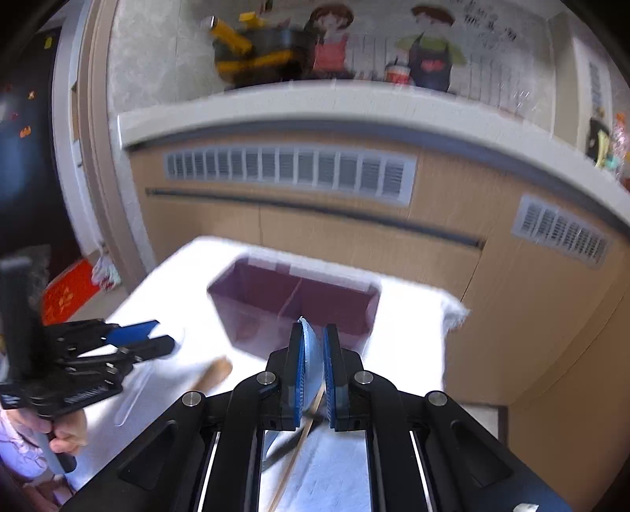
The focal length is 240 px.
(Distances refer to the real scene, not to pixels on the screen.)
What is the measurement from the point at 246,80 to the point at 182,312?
610 millimetres

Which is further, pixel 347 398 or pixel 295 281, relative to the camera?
pixel 295 281

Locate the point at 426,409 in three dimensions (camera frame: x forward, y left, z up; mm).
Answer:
(60, -35, -44)

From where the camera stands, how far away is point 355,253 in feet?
1.506

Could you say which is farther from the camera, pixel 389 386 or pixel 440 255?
pixel 440 255

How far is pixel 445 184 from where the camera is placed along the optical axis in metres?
0.327

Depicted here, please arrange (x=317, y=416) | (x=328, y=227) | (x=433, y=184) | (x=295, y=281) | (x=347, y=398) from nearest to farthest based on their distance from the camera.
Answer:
1. (x=347, y=398)
2. (x=317, y=416)
3. (x=295, y=281)
4. (x=433, y=184)
5. (x=328, y=227)

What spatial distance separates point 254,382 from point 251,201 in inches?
18.36

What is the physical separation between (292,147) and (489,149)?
0.330 m

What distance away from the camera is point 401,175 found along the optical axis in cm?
34.9

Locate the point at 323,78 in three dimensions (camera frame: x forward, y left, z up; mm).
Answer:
(731, -40, 732)

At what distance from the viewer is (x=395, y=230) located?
1.336ft

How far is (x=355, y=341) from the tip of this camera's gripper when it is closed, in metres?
0.100

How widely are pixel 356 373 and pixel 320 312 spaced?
0.745 ft

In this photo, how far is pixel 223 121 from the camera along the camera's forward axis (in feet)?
1.248

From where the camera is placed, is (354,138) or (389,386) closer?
(389,386)

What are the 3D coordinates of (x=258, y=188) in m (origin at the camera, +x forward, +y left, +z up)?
(0.459, 0.110, 0.159)

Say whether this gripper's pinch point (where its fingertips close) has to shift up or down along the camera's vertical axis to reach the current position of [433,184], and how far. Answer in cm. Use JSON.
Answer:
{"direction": "up", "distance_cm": 16.9}

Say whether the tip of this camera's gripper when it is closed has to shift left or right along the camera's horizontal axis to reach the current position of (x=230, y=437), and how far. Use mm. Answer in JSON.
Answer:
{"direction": "left", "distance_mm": 24}

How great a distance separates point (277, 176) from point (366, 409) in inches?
16.93

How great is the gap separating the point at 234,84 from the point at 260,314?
0.673 metres

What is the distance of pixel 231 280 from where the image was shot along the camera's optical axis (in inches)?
11.94

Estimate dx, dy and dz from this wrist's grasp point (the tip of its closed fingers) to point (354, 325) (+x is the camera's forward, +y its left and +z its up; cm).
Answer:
(16.8, -5.0, -3.7)

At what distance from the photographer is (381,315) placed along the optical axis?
0.376 metres

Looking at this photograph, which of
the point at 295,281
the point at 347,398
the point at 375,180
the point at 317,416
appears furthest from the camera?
the point at 375,180

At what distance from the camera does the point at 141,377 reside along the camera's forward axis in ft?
0.839

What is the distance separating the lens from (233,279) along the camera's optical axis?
307 millimetres
